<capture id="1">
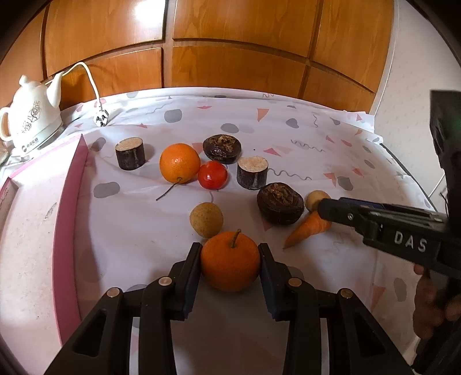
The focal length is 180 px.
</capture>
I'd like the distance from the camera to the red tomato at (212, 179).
about 0.165 m
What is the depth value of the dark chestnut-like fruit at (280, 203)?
about 0.147 m
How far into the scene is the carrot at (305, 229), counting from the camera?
about 0.140 m
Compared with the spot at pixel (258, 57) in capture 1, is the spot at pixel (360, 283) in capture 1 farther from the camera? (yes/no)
no
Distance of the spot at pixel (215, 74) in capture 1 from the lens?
about 0.361 m
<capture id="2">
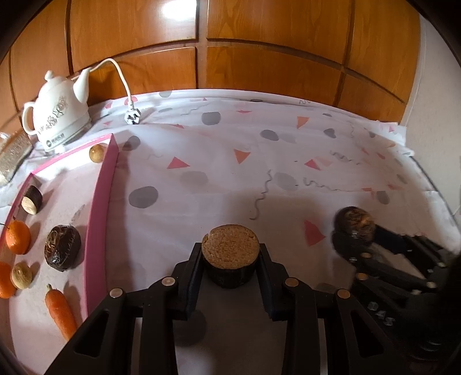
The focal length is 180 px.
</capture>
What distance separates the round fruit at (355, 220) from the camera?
about 0.133 m
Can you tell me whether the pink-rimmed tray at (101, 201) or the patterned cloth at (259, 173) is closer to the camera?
the pink-rimmed tray
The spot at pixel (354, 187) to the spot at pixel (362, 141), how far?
about 0.192 m
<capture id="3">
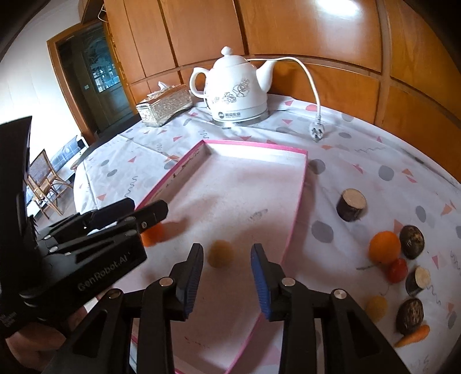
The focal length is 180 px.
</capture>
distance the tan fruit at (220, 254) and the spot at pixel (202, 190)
about 0.108 m
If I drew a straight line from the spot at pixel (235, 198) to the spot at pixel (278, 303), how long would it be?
about 0.174 m
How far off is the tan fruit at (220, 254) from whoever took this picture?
about 0.180 m
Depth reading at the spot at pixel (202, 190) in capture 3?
about 0.256 m
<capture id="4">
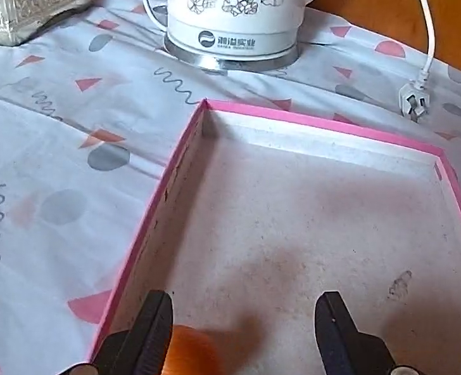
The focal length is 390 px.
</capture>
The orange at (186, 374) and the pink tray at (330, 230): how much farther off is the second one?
about 0.104 m
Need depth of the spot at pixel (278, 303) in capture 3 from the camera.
about 0.067 m
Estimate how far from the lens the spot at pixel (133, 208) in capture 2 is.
about 0.146 m
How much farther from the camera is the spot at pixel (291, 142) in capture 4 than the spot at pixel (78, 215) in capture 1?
0.158 m
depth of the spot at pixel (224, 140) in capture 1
about 0.203 m
